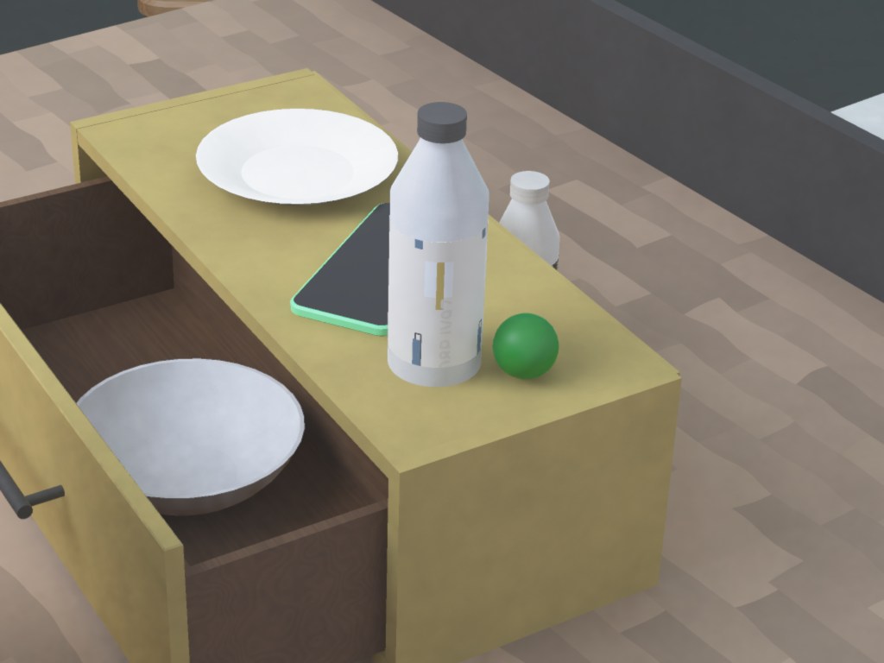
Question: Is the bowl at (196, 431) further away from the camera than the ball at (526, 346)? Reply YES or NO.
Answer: YES

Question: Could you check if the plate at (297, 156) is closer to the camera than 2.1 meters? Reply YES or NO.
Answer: YES

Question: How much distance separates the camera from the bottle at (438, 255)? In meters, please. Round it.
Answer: 1.2 meters

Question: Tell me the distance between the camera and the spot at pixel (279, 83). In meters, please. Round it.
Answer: 1.6 meters

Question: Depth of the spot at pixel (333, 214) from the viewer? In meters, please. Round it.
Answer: 1.5 meters

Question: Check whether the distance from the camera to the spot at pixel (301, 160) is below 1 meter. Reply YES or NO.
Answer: NO

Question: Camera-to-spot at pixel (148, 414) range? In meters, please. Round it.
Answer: 1.5 meters

